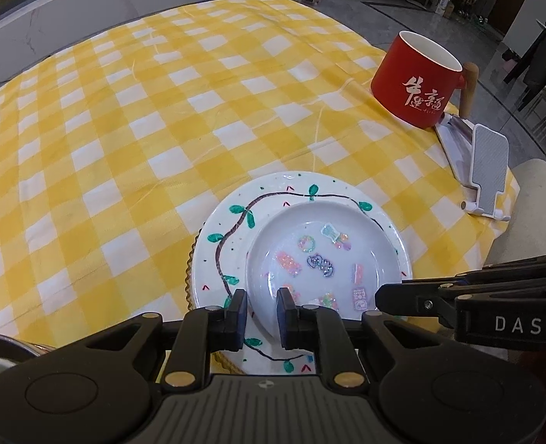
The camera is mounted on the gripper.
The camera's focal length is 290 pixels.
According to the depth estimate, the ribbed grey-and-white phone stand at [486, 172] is 24.2 centimetres from the camera.
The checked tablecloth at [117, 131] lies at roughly 23.3 centimetres from the camera.
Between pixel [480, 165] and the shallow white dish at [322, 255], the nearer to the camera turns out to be the shallow white dish at [322, 255].
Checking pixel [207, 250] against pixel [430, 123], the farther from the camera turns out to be pixel [430, 123].
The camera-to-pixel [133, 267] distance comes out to 18.0 centimetres.
